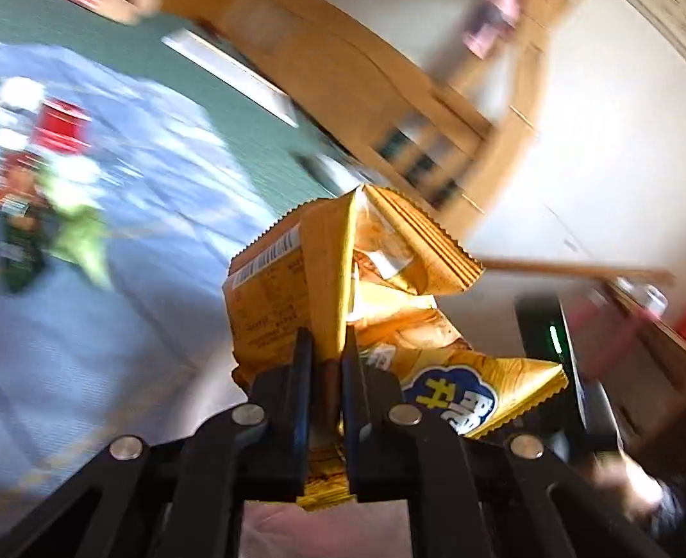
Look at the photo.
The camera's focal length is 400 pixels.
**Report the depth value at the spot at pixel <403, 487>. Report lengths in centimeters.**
About 6.6 cm.

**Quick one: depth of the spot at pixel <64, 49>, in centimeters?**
The camera is 48.4 cm from the spot at pixel <64, 49>.

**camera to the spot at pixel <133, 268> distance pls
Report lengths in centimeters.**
Maybe 34.9 cm.

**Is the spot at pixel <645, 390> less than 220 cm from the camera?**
yes

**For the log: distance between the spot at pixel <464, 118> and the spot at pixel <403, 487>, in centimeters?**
Straight line: 147.4 cm.

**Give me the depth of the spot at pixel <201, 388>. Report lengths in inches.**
That's 12.6 in.

